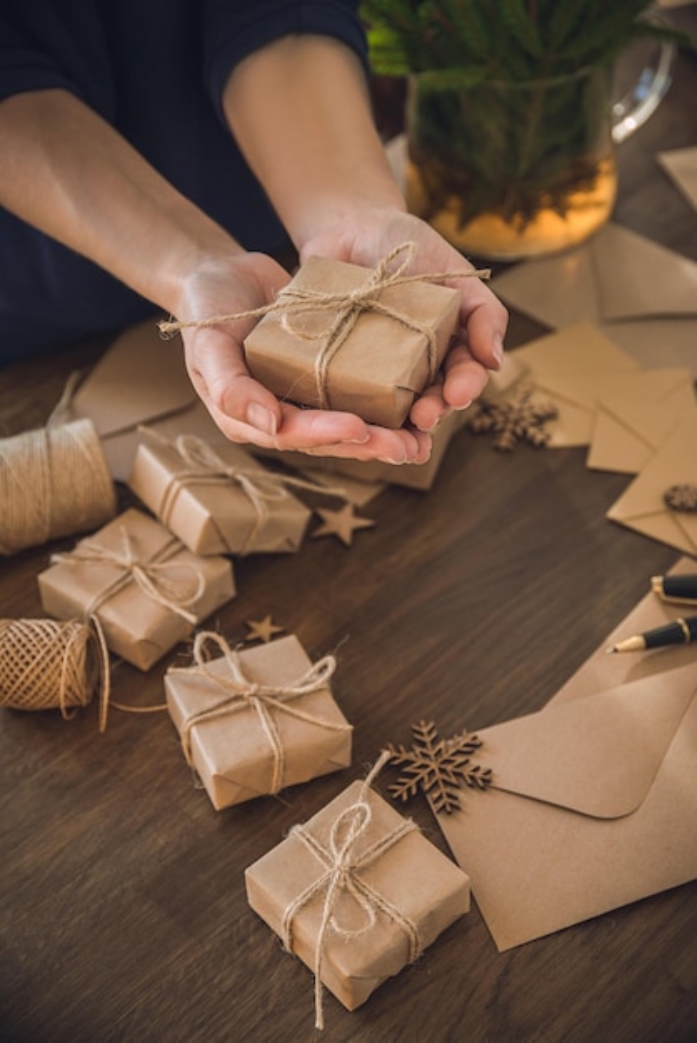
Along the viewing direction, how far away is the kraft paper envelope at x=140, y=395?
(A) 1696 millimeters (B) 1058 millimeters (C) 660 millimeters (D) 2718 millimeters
B
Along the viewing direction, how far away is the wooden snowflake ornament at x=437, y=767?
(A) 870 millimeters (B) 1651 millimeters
A
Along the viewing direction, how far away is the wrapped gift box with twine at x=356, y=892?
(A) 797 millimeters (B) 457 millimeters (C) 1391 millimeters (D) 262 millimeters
A
